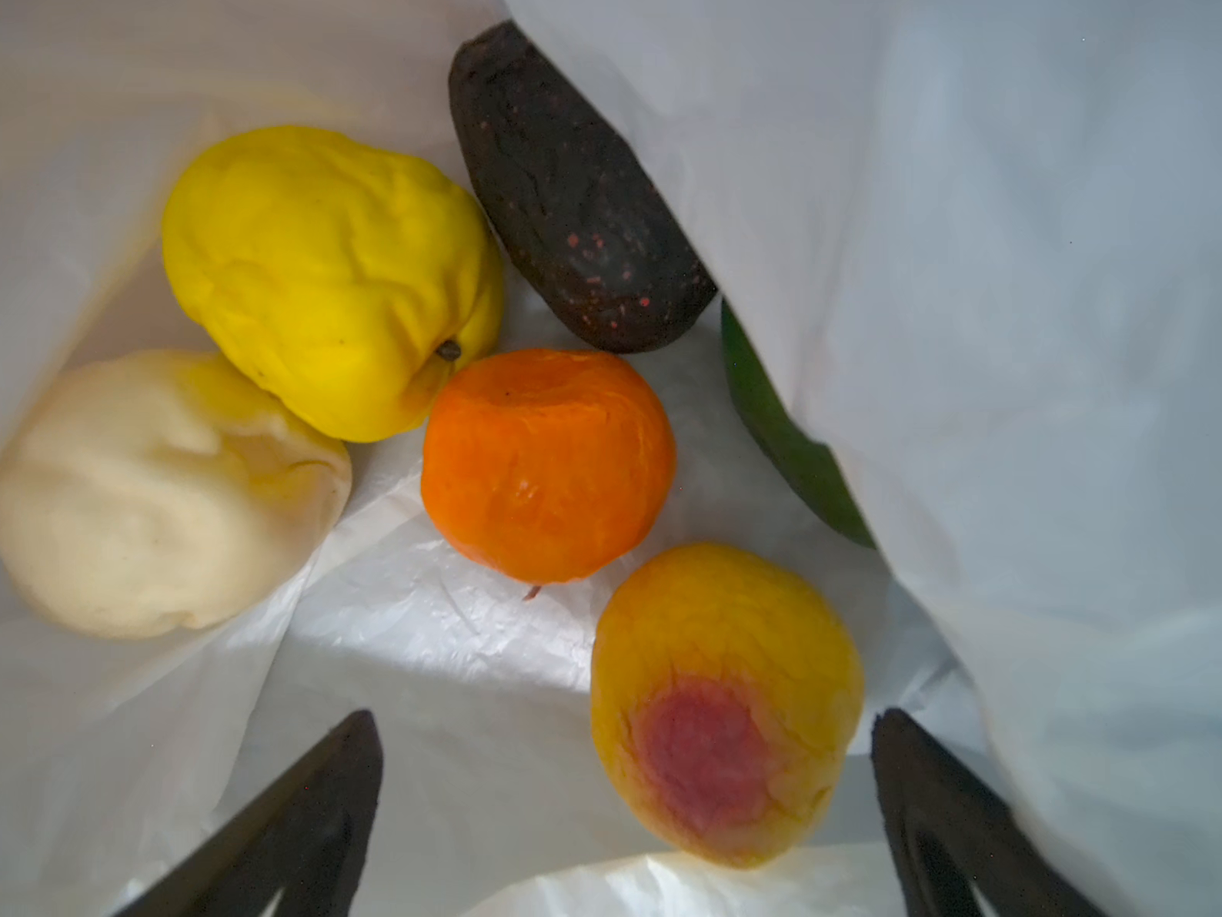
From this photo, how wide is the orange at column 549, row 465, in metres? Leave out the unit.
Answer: 0.059
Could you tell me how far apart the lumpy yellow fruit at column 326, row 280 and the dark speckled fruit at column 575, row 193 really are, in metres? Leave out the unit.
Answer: 0.056
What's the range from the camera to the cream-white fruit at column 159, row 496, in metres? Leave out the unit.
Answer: 0.118
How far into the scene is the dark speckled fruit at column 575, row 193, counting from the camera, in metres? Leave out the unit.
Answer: 0.113
